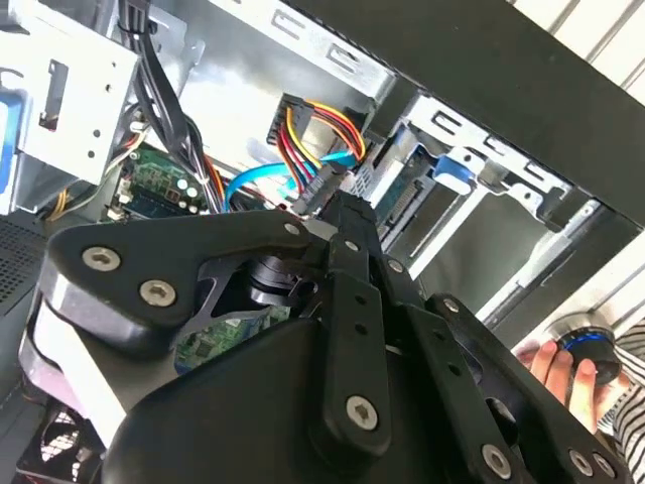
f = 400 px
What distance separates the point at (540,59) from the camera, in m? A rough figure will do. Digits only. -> 0.14
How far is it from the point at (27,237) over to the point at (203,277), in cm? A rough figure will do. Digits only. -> 30
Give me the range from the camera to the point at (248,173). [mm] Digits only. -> 214
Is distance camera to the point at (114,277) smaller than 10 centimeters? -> yes
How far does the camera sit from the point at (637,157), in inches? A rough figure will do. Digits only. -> 6
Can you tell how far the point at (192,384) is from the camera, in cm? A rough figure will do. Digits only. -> 6
